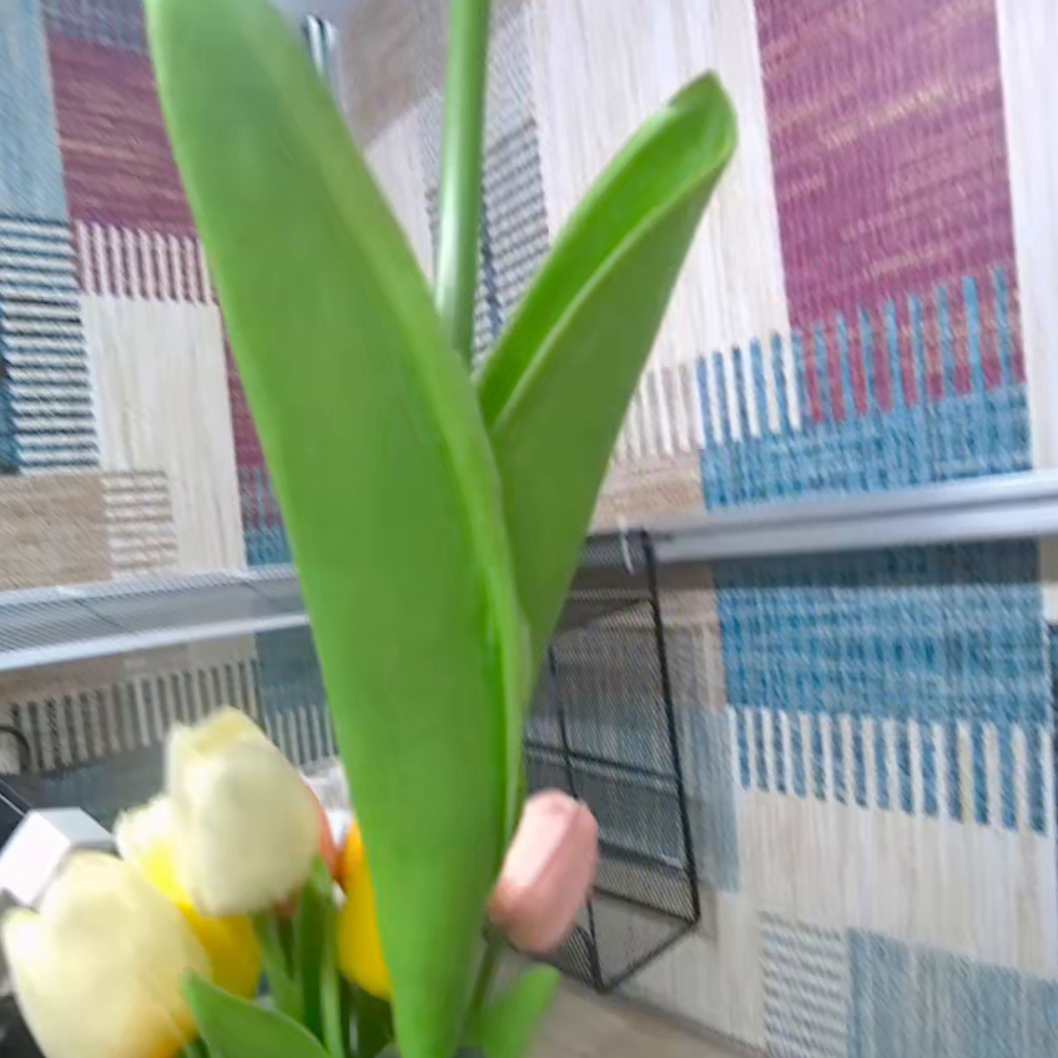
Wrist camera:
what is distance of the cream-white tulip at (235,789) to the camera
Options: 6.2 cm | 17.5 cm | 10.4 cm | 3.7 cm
17.5 cm

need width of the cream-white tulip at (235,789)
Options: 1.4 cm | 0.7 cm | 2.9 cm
2.9 cm

